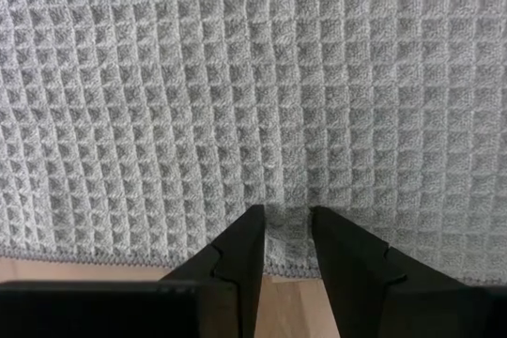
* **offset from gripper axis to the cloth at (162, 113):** left by 4.5 cm / up by 3.9 cm
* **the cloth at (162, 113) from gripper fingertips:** 6.0 cm
